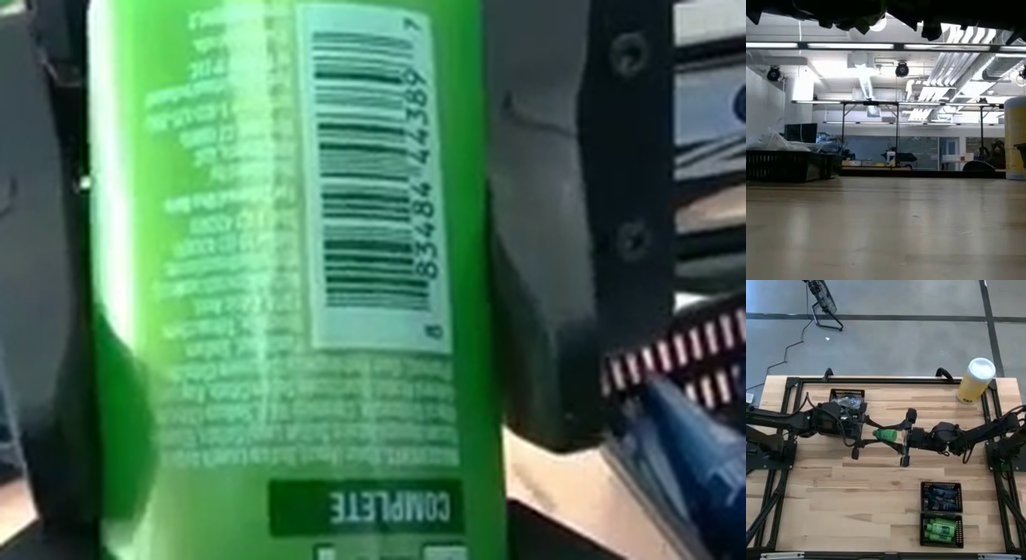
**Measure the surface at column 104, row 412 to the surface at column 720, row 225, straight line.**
12 cm

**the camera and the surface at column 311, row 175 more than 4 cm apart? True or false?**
true

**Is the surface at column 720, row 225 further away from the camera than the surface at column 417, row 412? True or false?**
true

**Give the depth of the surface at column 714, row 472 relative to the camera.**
39 cm

